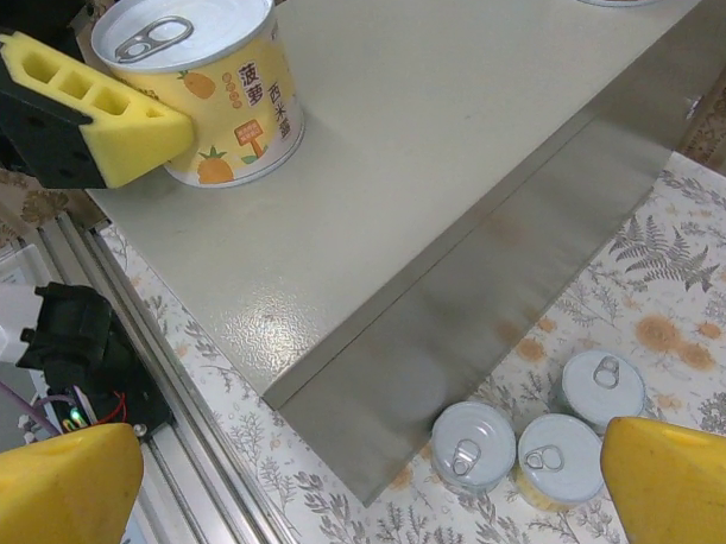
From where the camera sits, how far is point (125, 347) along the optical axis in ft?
1.774

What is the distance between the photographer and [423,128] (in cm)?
22.6

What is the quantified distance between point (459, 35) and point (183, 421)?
1.554 feet

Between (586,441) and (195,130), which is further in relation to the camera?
(586,441)

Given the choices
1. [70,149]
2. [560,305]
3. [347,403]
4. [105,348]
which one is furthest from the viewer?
[560,305]

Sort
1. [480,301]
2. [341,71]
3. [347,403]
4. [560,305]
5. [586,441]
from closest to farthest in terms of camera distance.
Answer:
[347,403] < [341,71] < [480,301] < [586,441] < [560,305]

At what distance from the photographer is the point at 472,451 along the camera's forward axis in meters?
0.413

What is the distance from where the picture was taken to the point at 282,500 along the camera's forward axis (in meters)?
0.465

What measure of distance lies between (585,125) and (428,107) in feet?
0.279

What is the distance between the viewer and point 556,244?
366 millimetres

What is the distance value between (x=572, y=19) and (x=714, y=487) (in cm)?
27.4

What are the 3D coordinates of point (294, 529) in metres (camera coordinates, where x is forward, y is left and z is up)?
(0.450, 0.067, -0.250)

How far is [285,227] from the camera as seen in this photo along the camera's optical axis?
0.660 feet

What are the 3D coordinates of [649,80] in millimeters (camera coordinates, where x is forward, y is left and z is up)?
(277, -175, 117)

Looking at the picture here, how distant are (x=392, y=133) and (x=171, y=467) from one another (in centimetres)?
44.2

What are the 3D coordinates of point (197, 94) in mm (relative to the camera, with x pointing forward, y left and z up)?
(177, 63, 68)

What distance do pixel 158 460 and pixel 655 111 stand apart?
57.1 centimetres

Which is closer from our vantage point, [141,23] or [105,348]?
[141,23]

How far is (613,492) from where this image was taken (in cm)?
9.2

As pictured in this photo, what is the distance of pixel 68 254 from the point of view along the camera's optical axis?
0.675m

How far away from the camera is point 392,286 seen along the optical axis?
188 mm

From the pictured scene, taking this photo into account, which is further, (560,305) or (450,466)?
(560,305)

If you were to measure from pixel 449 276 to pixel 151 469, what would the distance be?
43.3cm
